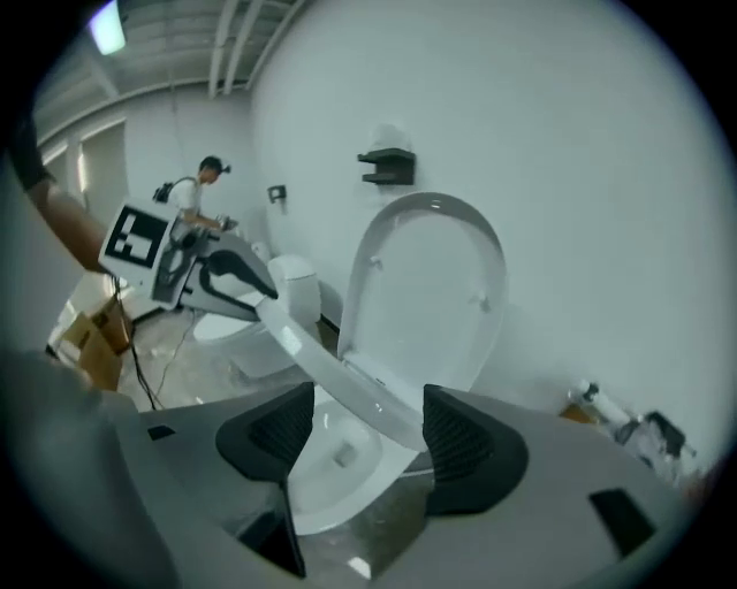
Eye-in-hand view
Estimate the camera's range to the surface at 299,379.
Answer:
About 95.7 cm.
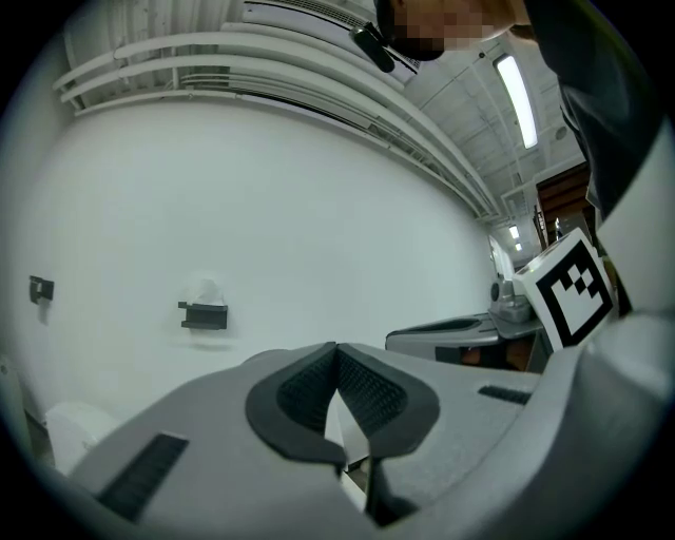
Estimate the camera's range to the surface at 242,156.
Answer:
About 72.1 cm.
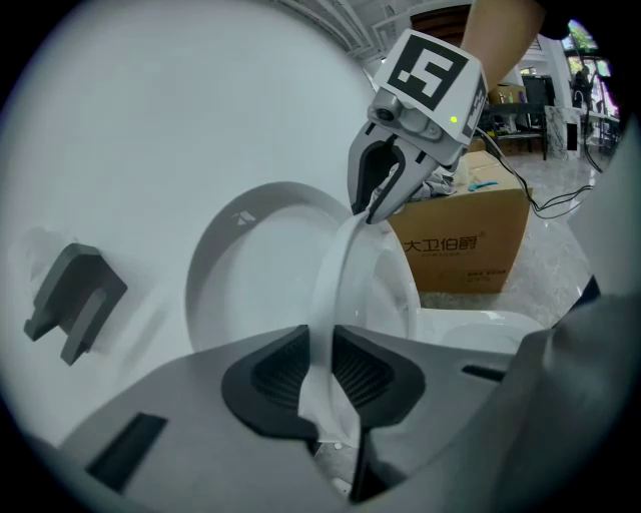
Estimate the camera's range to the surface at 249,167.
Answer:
About 31.4 cm.
